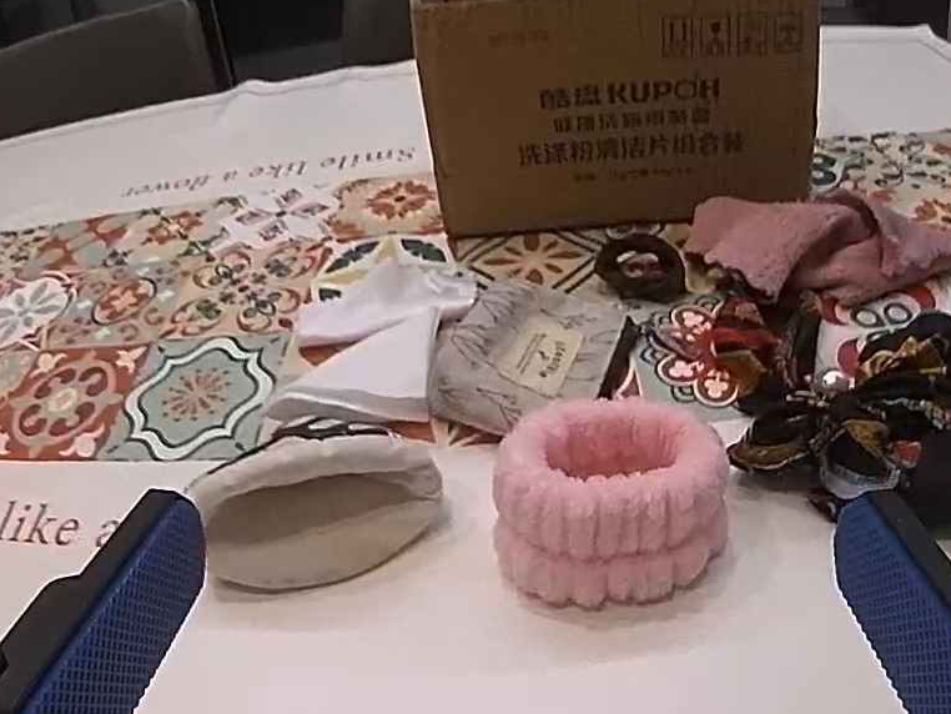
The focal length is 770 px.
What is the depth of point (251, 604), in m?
0.270
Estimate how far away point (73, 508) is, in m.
0.315
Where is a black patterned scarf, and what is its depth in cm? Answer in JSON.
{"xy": [916, 410], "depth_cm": 28.7}
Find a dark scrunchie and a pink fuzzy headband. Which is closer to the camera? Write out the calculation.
Dark scrunchie: at (639, 261), depth: about 44.2 cm
Pink fuzzy headband: at (605, 518), depth: about 23.9 cm
Compare the depths: 23.9 < 44.2
Closer to the camera: pink fuzzy headband
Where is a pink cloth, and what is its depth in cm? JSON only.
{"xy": [821, 241], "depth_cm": 39.5}
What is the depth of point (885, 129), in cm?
57.3
